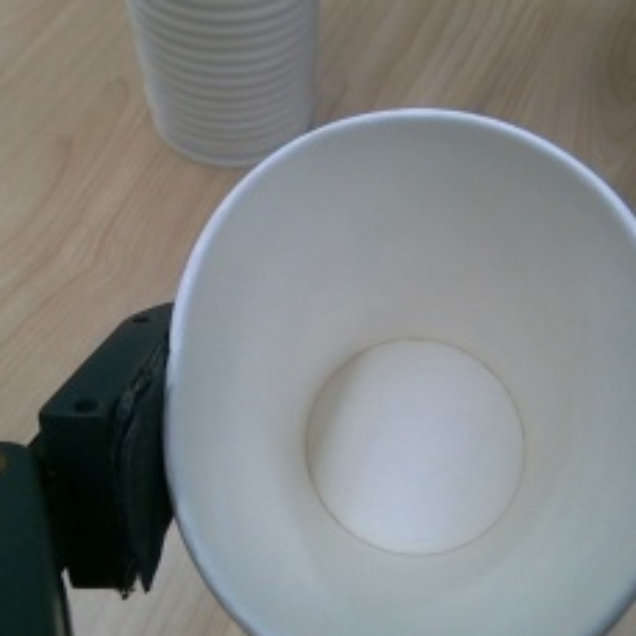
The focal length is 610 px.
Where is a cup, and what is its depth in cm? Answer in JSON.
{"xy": [223, 48], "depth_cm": 20.9}
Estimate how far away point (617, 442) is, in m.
0.089
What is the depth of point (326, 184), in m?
0.094
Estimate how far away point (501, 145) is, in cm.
8.9
